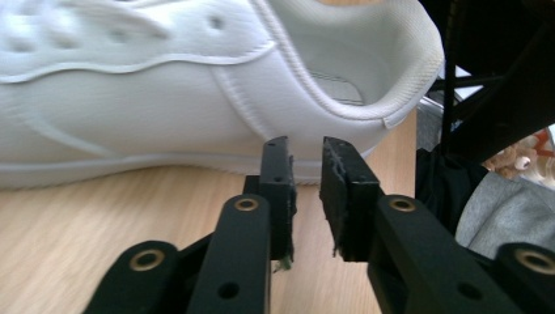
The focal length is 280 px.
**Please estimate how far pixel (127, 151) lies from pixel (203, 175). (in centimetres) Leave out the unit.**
5.1

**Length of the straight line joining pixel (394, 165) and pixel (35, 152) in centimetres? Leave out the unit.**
22.4

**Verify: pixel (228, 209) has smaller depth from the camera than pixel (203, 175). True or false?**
true

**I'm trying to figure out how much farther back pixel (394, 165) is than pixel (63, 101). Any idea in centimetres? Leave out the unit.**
12.7

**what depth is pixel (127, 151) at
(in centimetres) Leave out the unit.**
12.8

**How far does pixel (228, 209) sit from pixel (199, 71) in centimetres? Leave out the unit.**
5.7

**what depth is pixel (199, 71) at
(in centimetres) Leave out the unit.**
10.2

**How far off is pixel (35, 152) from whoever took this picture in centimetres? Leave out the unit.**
11.5

